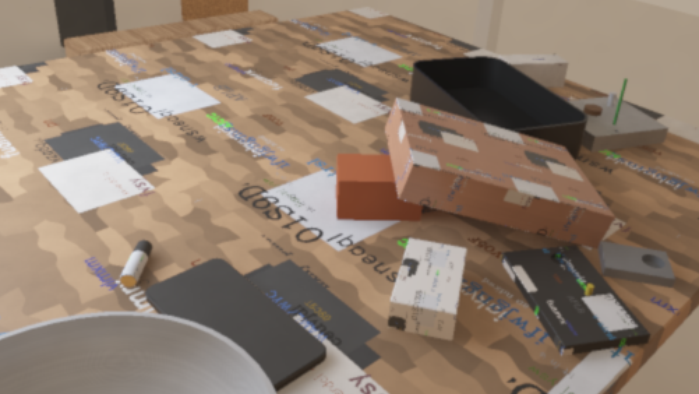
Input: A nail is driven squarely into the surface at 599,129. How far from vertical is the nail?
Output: 1°
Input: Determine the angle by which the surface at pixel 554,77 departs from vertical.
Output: 0°
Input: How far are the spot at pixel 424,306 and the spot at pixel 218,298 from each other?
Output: 17 cm
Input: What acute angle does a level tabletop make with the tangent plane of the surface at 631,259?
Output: 0°
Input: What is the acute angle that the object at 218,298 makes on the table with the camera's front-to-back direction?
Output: 44°
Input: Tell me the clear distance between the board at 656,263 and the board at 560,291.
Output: 1 cm
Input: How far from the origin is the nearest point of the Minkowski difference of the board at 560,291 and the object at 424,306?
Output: 4 cm
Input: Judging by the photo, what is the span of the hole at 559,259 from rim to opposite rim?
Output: 2 cm
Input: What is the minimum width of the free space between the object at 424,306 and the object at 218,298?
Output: 6 cm
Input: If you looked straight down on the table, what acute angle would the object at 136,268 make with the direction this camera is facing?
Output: 2°
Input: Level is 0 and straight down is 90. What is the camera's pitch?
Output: 32°
